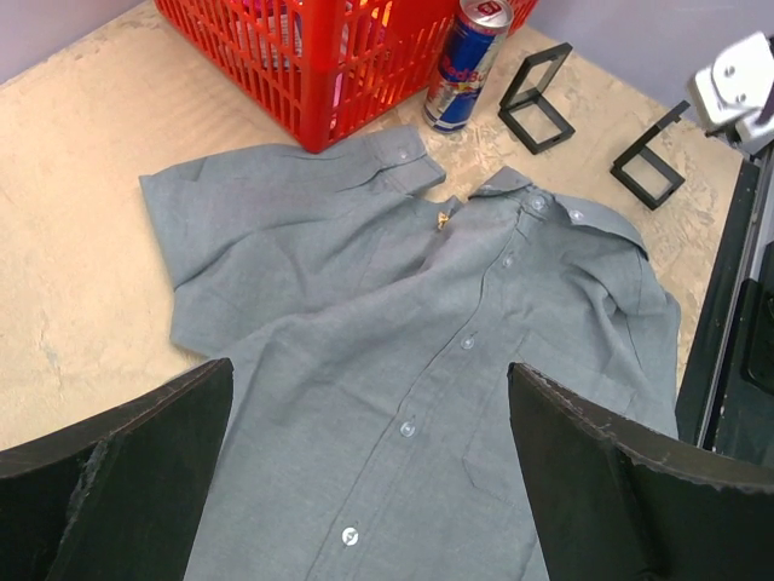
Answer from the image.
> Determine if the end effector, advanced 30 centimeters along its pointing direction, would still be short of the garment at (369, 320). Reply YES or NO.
NO
